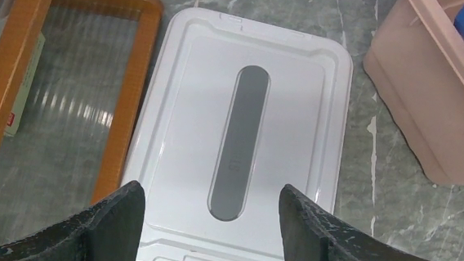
The pink bin at (463, 123) lies to the gripper's right.
In the gripper's forward direction, the gap from the tips to the pink bin at (463, 123) measures 4.7 inches.
The distance from the fingertips to the lid at (239, 132) is 8.8 inches.
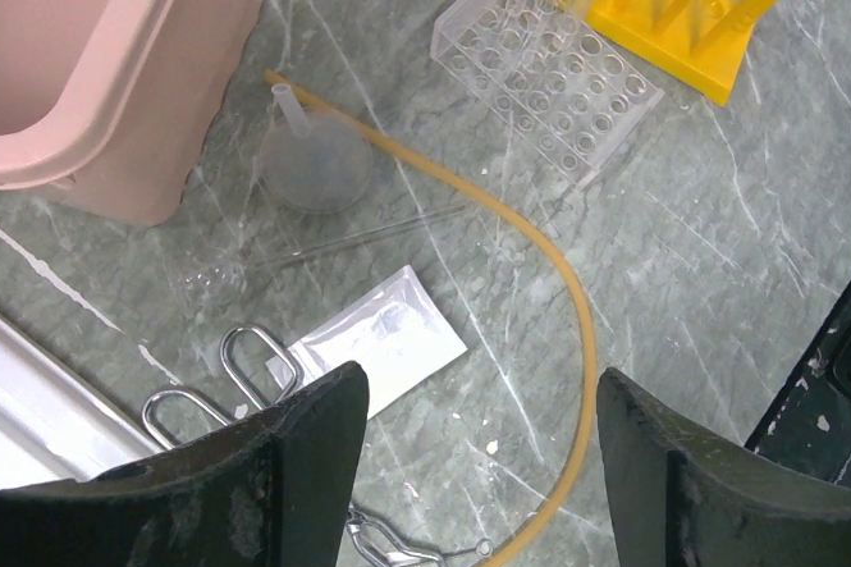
The white packet at (390, 333) lies to the gripper's left.
In the gripper's forward direction, the gap from the tips to the white packet at (390, 333) measures 4.2 inches.
